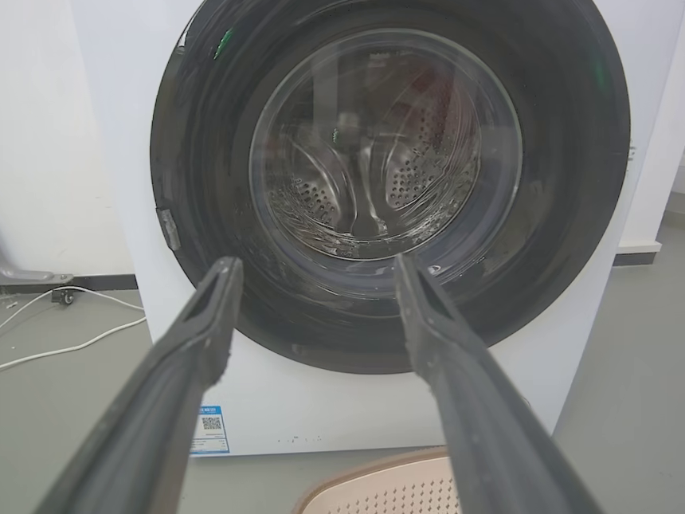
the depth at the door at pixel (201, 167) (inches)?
15.6
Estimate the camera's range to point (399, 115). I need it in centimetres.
45.7
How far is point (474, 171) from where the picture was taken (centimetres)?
49.6
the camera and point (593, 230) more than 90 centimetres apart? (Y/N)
N
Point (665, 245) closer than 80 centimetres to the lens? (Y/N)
N
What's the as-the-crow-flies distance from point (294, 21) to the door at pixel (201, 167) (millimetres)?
168
